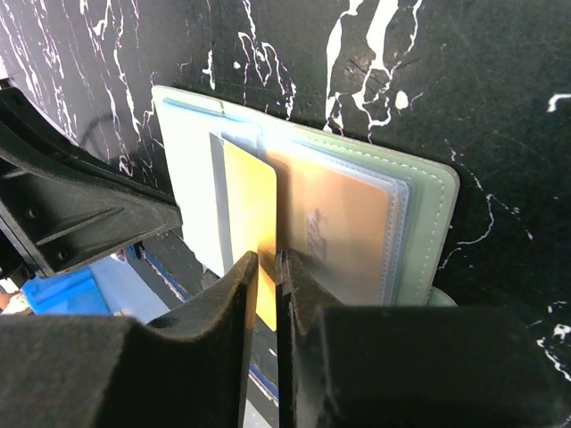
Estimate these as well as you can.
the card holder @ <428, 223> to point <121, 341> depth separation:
6.3 cm
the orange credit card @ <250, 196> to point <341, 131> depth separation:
3.2 cm
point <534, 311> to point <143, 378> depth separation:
5.1 cm
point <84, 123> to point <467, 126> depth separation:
23.5 cm
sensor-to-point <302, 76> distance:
11.7 cm
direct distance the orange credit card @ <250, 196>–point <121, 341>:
11.4 cm
